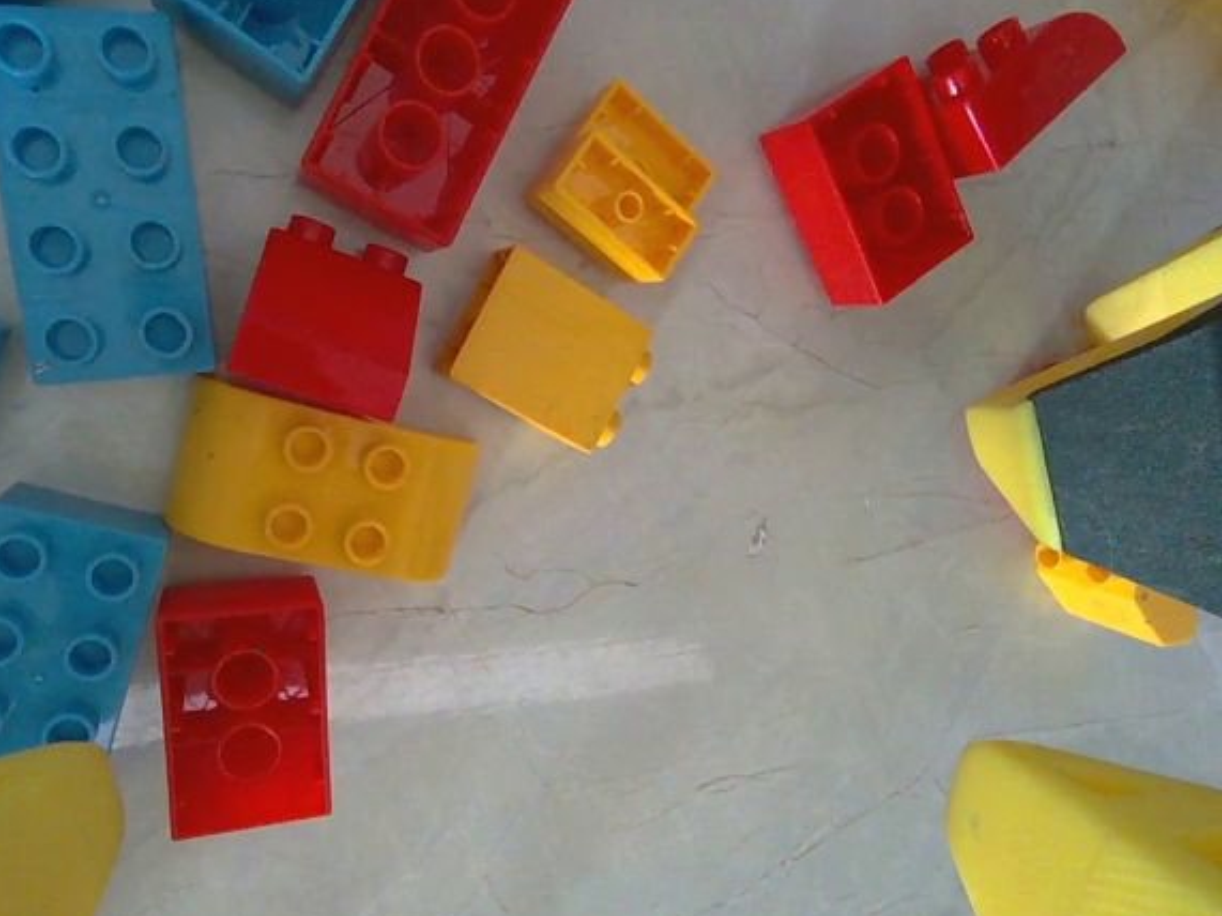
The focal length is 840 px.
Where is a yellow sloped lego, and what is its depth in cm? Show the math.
Pixel: (279, 478)
Endpoints: (179, 453), (462, 522)
Apparent size = √((462 − 179)² + (522 − 453)²) = 291 px
True size ≈ 6.1 cm
Distance = focal length × true size ÷ apparent size = 840 × 6.1 ÷ 291 = 17.6 cm
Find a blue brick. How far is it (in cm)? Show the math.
Pixel: (80, 82)
Endpoints: (68, 9), (119, 378)
Apparent size = √((119 − 68)² + (378 − 9)²) = 373 px
True size ≈ 6.3 cm
Distance = focal length × true size ÷ apparent size = 840 × 6.3 ÷ 373 = 14.2 cm
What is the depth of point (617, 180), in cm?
17.9
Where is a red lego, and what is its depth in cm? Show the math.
Pixel: (242, 643)
Endpoints: (237, 580), (254, 824)
Apparent size = √((254 − 237)² + (824 − 580)²) = 245 px
True size ≈ 5.0 cm
Distance = focal length × true size ÷ apparent size = 840 × 5.0 ÷ 245 = 17.1 cm
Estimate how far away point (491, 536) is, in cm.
20.3
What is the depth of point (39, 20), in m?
0.139
